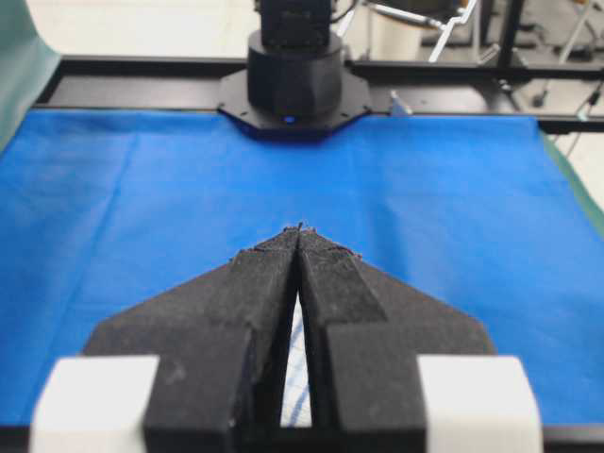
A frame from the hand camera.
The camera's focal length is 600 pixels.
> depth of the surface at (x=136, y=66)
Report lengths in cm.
About 47.5 cm from the camera.
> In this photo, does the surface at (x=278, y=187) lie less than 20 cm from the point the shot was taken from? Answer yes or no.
No.
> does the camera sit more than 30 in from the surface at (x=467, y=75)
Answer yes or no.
No.
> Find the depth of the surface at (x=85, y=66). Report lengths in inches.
Roughly 18.6 in.
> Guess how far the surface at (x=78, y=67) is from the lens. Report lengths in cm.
That's 47.3 cm.
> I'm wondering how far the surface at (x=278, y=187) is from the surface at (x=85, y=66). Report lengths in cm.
That's roughly 23.5 cm.
